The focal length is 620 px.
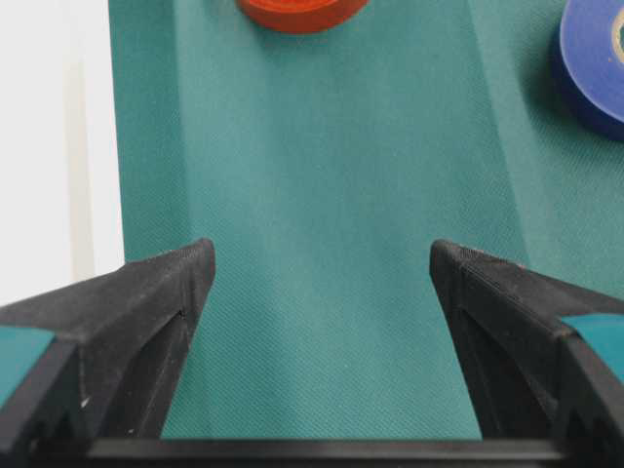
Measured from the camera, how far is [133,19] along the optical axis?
0.277 meters

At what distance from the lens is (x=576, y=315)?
0.102 metres

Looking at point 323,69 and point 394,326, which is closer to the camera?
point 394,326

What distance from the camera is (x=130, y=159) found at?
264mm

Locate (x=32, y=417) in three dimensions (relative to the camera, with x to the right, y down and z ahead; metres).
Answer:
(-0.038, 0.026, 0.087)

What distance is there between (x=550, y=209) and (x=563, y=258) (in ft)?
0.064

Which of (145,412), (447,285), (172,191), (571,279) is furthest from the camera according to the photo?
(172,191)

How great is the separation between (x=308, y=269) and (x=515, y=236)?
0.080 m

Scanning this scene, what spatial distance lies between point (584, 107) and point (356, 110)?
0.087m

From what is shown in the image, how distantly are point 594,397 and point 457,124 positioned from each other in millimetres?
177

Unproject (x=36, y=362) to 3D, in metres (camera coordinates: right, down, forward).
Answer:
(-0.038, 0.019, 0.090)

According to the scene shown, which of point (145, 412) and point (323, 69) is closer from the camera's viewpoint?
point (145, 412)

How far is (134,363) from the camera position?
0.435 feet

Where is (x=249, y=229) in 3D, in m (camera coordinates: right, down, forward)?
(-0.021, -0.001, 0.251)

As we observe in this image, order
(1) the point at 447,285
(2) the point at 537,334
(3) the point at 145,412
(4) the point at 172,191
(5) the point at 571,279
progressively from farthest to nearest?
(4) the point at 172,191 > (5) the point at 571,279 > (1) the point at 447,285 > (3) the point at 145,412 > (2) the point at 537,334

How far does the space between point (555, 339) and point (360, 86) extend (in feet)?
0.588

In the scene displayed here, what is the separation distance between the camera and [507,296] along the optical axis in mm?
114

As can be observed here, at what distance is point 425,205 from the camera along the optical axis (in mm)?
244

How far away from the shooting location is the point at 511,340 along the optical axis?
0.371 feet

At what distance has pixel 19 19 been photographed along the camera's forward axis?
284mm

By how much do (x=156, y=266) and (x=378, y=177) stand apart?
0.433 ft

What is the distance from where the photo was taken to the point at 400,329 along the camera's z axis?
0.773ft
